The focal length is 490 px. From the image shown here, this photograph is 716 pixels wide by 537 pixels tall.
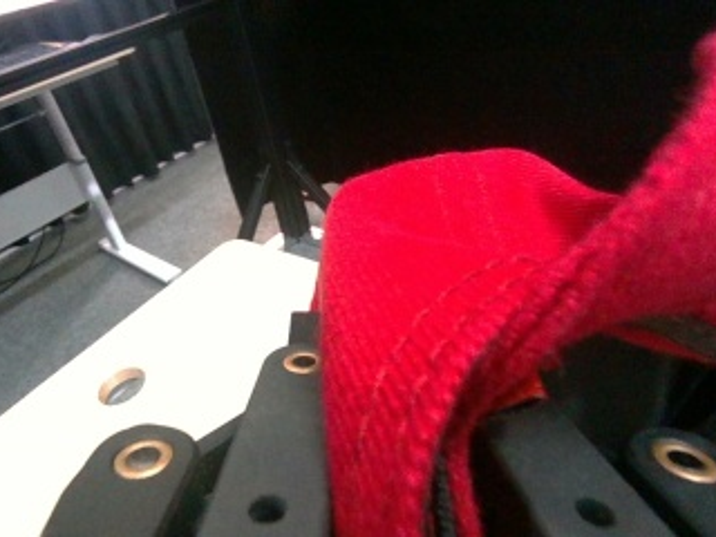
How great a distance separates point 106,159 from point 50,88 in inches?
47.20

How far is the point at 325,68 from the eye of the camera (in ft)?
4.469

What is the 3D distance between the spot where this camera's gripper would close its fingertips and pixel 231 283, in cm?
49.7

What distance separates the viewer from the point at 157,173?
2.357 m

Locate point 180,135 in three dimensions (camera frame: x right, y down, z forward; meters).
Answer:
(-0.907, -0.678, 2.401)

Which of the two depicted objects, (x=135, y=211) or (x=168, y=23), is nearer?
(x=168, y=23)

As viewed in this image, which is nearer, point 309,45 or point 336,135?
point 309,45

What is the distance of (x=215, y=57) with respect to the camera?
134.1cm

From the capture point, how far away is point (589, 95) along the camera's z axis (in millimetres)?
1030

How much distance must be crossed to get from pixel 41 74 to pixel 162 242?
929 millimetres

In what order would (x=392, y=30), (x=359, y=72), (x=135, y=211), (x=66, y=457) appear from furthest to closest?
(x=135, y=211)
(x=359, y=72)
(x=392, y=30)
(x=66, y=457)

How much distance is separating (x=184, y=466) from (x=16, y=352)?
1.746 metres

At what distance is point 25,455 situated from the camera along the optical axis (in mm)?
418

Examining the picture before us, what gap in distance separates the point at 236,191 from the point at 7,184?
987 mm

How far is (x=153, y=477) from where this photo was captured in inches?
2.26

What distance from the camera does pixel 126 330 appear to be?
54.0 centimetres

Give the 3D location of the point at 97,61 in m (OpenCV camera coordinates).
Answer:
(-0.597, -0.474, 1.060)

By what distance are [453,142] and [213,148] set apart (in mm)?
1634

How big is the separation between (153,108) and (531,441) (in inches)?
98.86

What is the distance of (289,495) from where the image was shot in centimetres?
5.5

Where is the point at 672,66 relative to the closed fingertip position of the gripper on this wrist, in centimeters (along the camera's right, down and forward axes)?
(56.7, -37.5, 81.1)

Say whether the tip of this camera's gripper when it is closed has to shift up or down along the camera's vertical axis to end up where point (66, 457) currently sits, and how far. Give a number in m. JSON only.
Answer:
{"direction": "down", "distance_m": 0.162}

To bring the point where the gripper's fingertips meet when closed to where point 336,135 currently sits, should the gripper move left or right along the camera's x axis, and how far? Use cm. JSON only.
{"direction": "left", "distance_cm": 6.8}

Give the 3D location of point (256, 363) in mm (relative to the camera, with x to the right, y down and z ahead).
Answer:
(-102, 95, 477)

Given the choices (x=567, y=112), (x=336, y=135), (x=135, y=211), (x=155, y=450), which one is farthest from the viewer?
(x=135, y=211)

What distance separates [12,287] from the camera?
1727 millimetres
